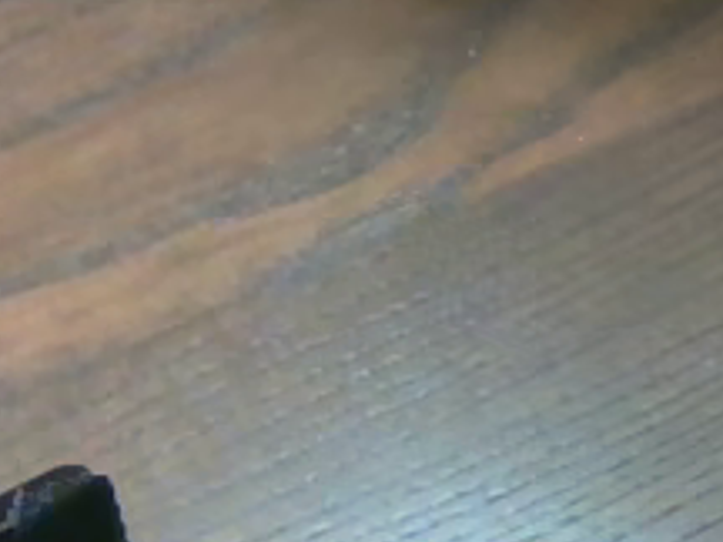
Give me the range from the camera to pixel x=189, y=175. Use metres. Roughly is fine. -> Roughly 0.23 m from the viewpoint.
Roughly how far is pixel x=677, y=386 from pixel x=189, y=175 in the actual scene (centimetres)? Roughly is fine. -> They're about 11 cm apart.
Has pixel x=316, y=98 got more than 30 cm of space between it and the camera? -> No
